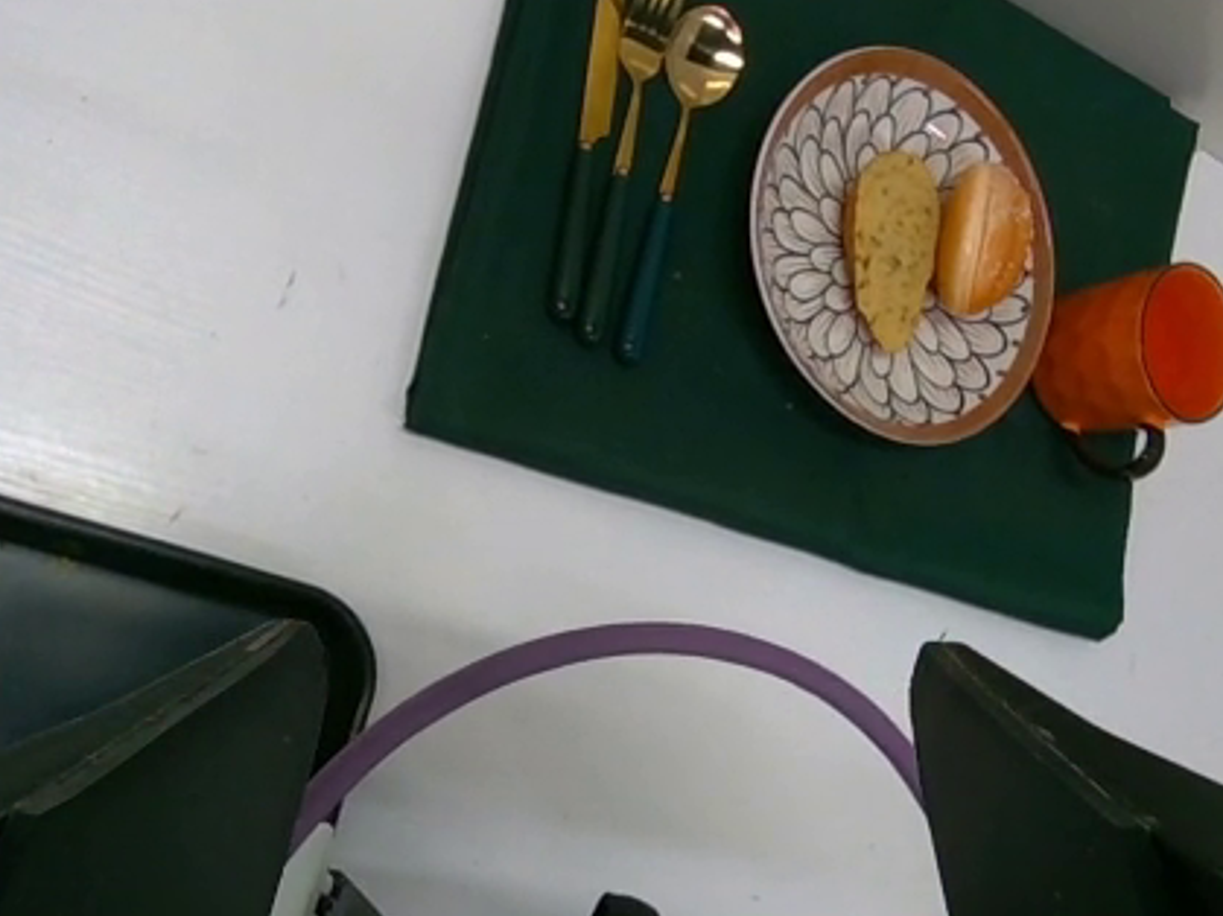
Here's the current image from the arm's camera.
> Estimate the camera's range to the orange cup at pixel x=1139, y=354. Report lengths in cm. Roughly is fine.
61cm or so.
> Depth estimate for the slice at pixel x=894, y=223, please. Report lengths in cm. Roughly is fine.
Around 59cm.
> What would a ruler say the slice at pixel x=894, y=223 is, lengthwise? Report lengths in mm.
Best guess, 99mm.
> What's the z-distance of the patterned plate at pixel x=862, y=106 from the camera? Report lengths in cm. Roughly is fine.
60cm or so.
